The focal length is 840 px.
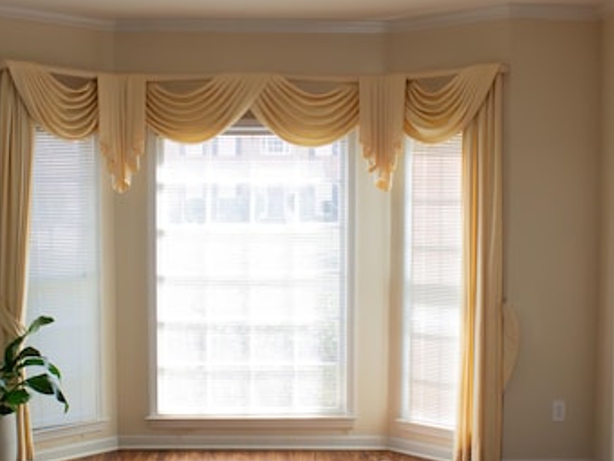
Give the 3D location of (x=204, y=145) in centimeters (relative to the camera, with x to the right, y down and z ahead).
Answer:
(-64, -53, 522)

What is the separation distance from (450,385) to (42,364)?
93.9 inches

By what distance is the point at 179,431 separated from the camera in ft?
17.1

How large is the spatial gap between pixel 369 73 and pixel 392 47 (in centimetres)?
21

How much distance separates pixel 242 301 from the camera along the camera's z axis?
5261 millimetres

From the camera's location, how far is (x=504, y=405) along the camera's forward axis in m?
4.83

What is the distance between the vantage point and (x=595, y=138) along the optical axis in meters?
4.88

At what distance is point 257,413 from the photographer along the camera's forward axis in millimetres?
5262

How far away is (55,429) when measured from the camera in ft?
16.1

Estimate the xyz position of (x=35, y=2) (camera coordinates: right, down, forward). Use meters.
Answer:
(-1.50, -1.26, 4.63)

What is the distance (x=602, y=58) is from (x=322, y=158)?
5.61 ft

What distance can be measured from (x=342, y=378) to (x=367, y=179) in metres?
1.26

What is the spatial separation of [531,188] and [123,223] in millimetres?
2452

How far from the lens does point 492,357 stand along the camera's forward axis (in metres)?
4.80

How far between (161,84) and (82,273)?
1245 millimetres

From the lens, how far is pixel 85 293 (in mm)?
5024

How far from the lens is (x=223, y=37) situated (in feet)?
16.9

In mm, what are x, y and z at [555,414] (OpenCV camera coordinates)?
(1440, 1072, 4863)
